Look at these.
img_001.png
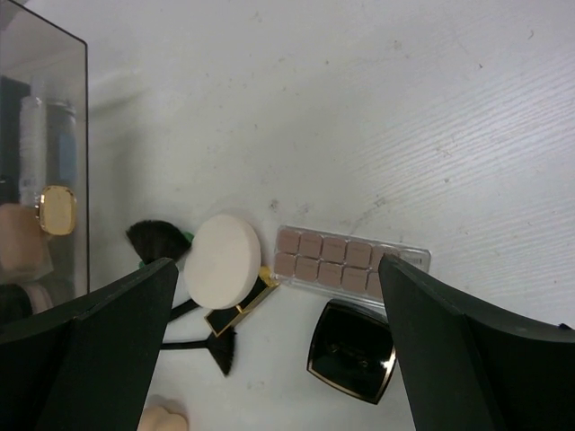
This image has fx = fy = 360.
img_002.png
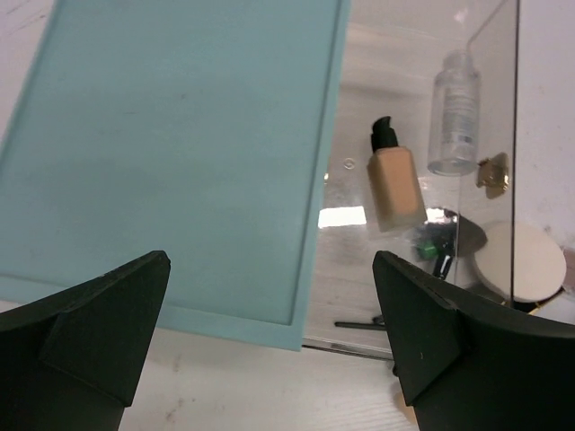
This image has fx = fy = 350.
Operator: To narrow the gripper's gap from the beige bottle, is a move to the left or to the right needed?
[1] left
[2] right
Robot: 2
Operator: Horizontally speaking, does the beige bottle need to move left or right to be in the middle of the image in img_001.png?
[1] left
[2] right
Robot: 2
